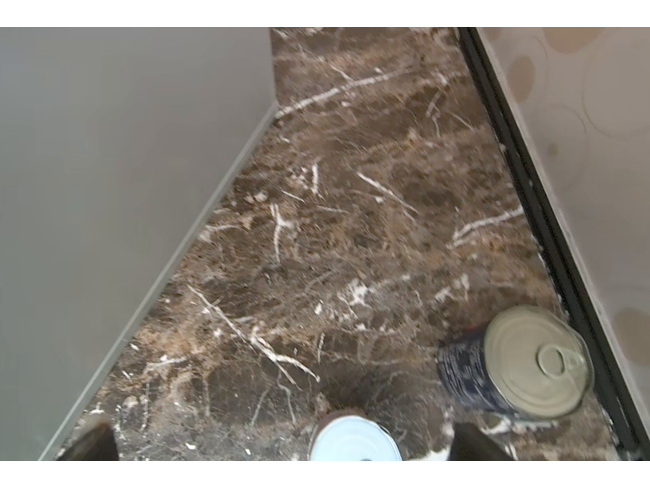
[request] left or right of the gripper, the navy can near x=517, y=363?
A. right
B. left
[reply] A
